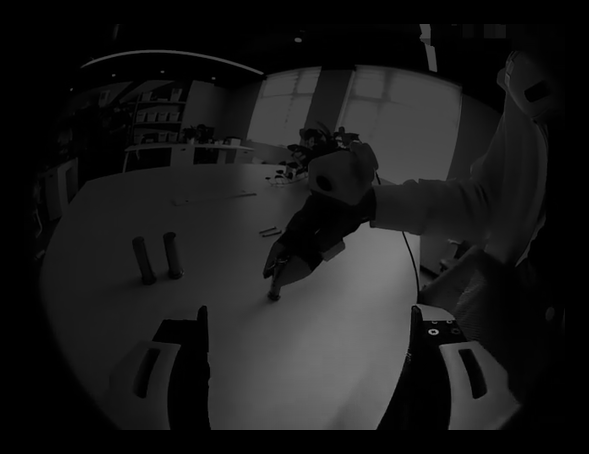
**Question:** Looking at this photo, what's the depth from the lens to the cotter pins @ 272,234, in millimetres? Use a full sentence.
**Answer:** The cotter pins @ 272,234 lie at roughly 388 millimeters from the camera.

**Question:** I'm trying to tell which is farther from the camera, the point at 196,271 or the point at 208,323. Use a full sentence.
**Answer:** Of the point at 196,271 and the point at 208,323, the one with the larger depth is the point at 196,271.

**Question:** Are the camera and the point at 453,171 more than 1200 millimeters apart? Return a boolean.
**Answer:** true

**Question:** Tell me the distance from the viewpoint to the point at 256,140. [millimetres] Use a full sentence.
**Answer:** The point at 256,140 has a depth from the camera of 3704 millimeters.

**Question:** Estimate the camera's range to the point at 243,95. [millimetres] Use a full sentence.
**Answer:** Judging by eye, the point at 243,95 is 3663 millimeters from the camera.

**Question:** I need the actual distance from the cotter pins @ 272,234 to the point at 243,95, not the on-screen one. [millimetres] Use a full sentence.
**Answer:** The cotter pins @ 272,234 and the point at 243,95 sit about 5208 millimeters from each other.

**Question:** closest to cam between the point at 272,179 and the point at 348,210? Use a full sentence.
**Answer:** The nearer to the camera, of the point at 272,179 and the point at 348,210, is the point at 348,210.

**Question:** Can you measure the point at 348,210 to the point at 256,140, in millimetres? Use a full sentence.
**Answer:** Measured point to point, the point at 348,210 and the point at 256,140 are 4234 millimeters apart.

